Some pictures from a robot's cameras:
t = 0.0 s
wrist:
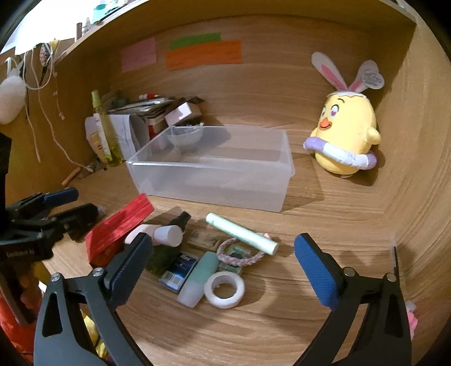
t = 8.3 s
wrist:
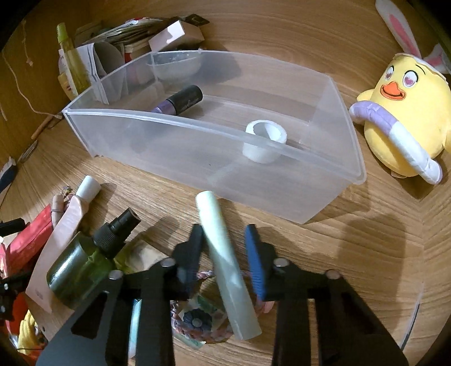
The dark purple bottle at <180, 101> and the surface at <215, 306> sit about 8.1 inches from each other.
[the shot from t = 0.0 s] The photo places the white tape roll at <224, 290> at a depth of 6.6 inches.
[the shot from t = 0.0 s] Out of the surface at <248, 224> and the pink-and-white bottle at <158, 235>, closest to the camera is the pink-and-white bottle at <158, 235>.
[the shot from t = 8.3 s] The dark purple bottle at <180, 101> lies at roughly 7.4 inches from the camera.
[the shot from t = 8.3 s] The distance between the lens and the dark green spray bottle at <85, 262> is 3.0 inches.
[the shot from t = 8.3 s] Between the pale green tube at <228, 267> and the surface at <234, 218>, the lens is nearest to the pale green tube at <228, 267>.
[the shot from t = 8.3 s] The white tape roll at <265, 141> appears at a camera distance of 3.0 inches.
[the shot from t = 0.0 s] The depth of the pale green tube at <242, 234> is 8.0 inches.
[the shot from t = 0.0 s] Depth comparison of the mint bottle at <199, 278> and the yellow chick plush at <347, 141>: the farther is the yellow chick plush.
